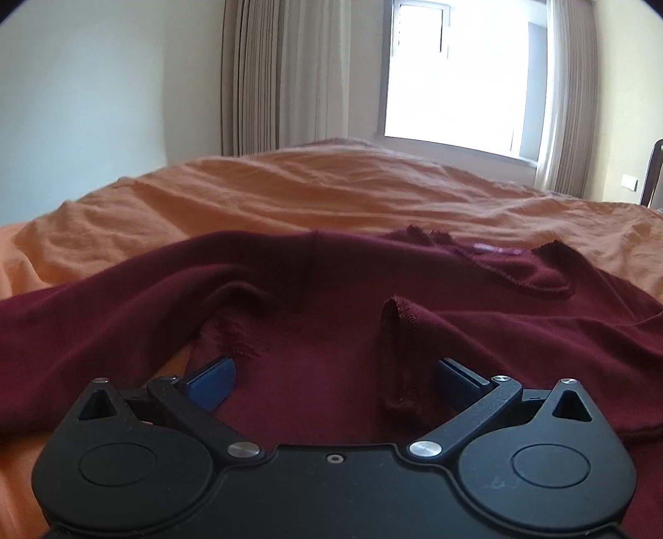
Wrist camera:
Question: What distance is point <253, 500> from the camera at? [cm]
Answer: 4.4 centimetres

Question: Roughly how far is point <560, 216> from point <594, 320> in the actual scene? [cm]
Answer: 38.2 centimetres

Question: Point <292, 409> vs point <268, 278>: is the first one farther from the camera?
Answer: no

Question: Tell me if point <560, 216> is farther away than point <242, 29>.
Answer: no

